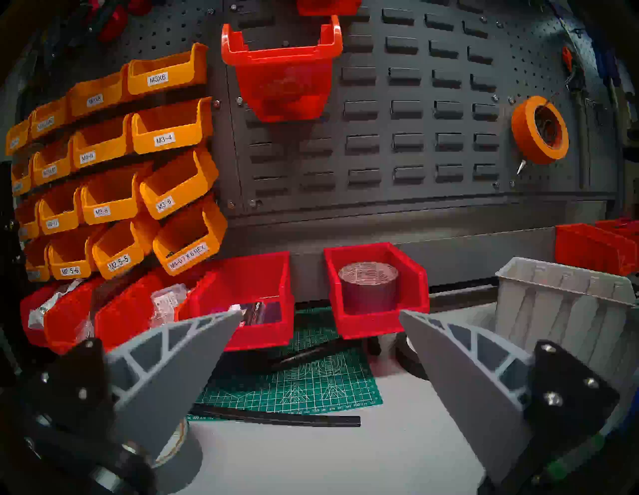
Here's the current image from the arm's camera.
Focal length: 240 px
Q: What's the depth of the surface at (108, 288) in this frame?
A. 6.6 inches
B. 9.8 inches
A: B
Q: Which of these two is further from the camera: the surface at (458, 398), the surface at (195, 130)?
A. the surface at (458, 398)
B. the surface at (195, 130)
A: B
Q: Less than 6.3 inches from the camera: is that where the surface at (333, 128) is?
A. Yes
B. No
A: B
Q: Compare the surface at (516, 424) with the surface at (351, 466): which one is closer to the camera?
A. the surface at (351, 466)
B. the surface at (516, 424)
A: B
